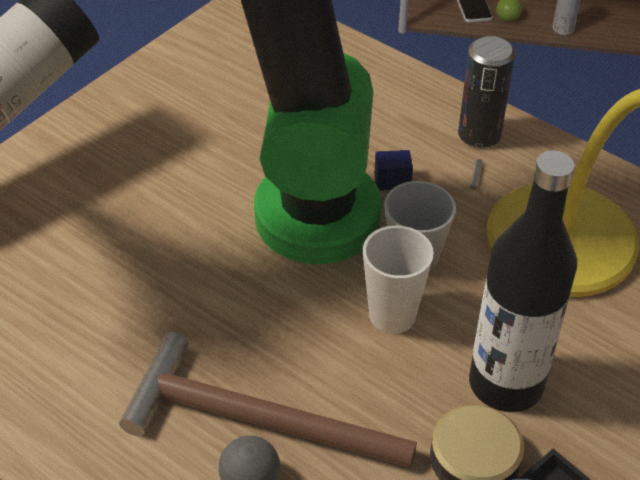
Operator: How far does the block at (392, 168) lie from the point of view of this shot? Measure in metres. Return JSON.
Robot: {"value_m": 1.27}
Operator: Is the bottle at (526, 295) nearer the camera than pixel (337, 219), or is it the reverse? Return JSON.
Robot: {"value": "bottle at (526, 295)"}
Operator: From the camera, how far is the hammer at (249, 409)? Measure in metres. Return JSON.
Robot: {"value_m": 1.06}
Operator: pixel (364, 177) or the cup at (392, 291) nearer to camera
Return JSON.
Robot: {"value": "cup at (392, 291)"}
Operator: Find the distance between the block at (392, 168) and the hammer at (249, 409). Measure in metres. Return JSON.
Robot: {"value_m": 0.36}
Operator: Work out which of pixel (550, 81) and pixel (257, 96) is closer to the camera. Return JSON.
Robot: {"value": "pixel (257, 96)"}
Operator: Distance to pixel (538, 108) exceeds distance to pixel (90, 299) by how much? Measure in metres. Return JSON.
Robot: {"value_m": 1.33}
